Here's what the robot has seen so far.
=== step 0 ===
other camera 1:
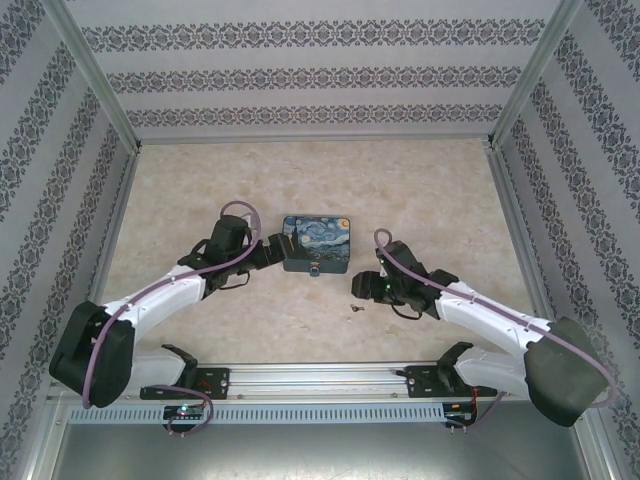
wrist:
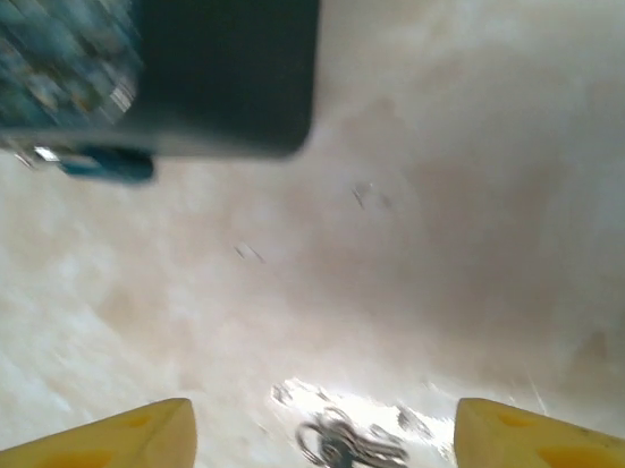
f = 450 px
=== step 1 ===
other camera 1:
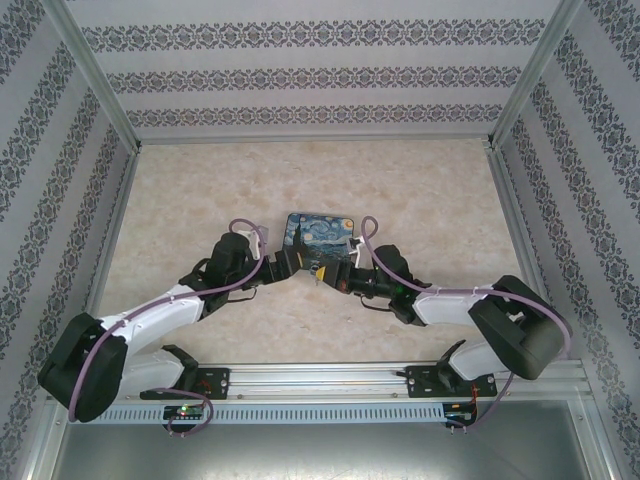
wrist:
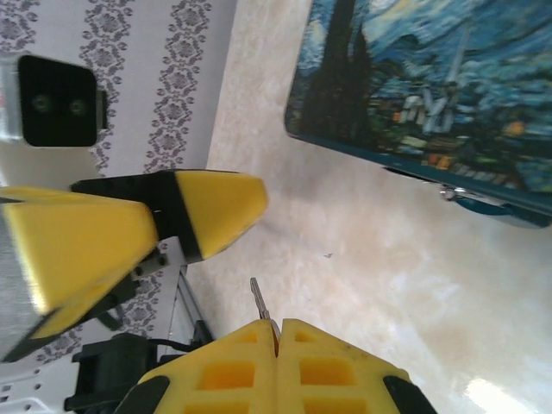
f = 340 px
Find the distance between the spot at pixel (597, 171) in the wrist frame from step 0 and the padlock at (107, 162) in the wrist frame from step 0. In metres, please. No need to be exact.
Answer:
approx 0.16 meters
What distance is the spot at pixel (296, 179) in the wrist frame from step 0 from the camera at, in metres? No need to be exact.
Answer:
Roughly 0.16 meters.
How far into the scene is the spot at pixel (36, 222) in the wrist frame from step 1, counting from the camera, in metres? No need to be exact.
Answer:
The depth is 0.10 meters.
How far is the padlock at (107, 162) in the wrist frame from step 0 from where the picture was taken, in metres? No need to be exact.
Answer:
I'd say 0.17 meters.
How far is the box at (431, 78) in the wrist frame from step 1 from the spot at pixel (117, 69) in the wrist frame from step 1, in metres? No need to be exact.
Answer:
I'd say 0.64 meters.
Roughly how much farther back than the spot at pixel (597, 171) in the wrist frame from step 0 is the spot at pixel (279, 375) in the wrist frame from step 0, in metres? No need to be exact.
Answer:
The gap is 0.05 meters.
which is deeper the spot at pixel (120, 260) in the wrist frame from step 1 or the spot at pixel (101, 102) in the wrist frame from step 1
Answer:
Looks like the spot at pixel (101, 102) in the wrist frame from step 1.
